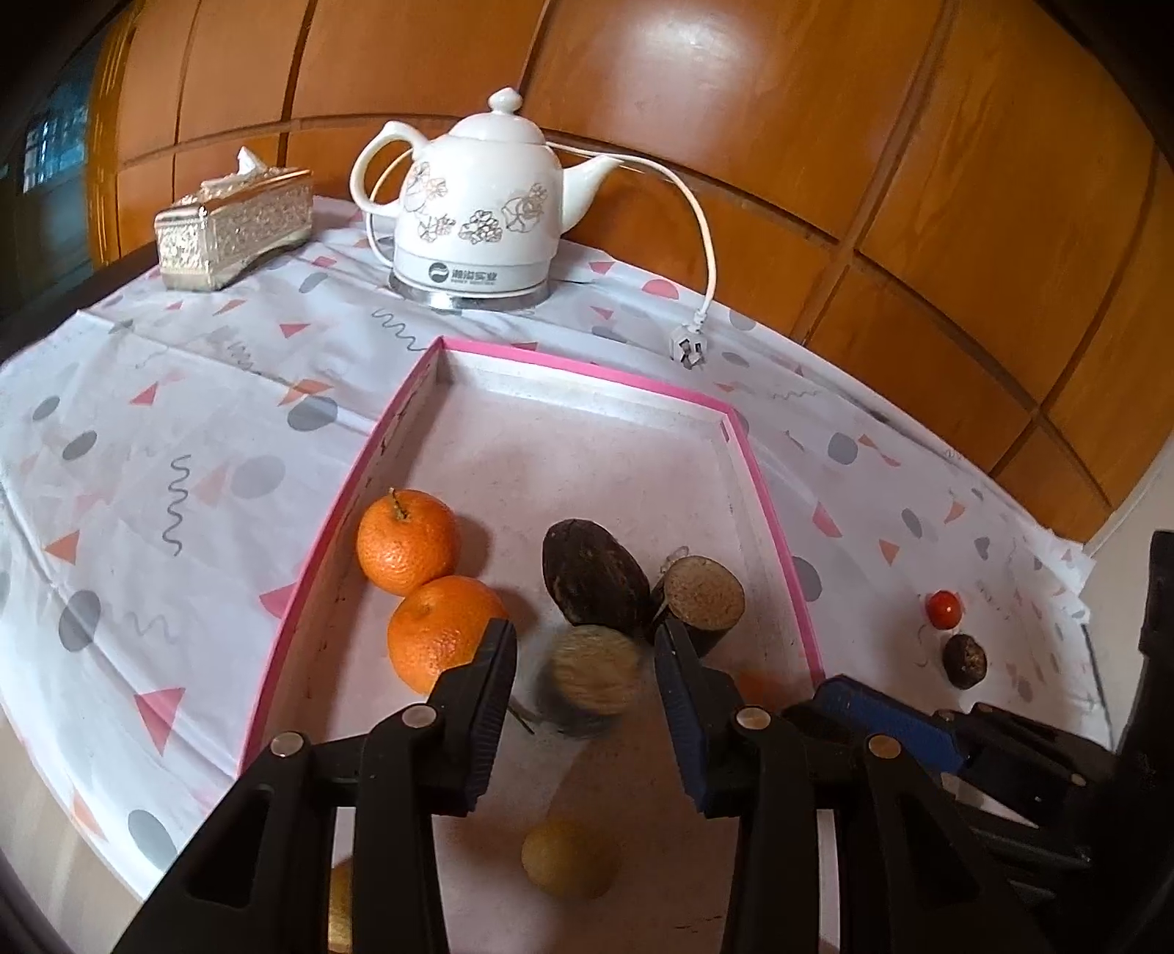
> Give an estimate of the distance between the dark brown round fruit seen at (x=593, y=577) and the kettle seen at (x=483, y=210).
28.9cm
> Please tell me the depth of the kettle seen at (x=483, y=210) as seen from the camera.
27.8cm
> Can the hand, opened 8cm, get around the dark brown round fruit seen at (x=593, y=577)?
yes
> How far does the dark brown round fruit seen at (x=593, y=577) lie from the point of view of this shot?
15.3cm
